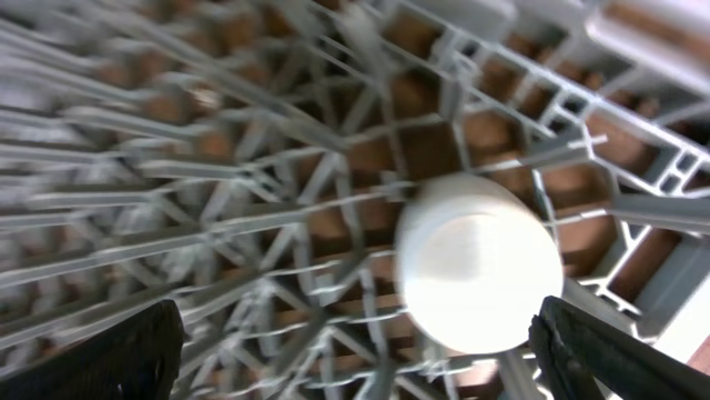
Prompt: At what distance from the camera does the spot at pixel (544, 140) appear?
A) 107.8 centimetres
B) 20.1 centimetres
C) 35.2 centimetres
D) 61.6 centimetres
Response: B

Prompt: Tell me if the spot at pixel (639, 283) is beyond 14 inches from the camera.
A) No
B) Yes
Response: A

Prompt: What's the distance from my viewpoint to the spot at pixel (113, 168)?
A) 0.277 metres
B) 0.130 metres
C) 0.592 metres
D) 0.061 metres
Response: A

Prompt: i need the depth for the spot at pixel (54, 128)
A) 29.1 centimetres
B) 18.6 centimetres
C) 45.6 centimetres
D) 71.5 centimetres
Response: A

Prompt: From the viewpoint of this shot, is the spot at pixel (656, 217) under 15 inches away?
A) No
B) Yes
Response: B

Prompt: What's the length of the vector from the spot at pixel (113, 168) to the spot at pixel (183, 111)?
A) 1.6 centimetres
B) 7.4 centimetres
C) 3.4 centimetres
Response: B

